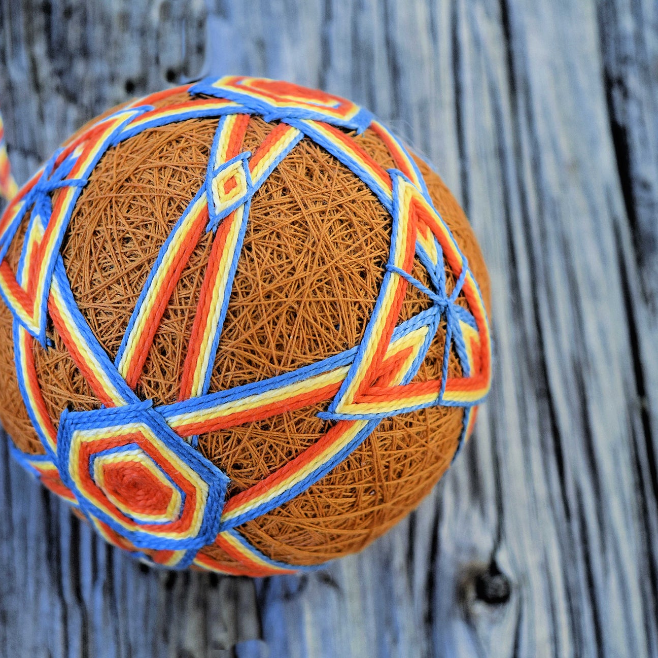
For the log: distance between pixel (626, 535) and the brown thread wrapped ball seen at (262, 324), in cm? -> 10.6 cm
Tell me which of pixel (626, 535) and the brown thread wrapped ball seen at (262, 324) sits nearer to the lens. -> the brown thread wrapped ball seen at (262, 324)
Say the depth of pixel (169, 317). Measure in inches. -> 4.2 in
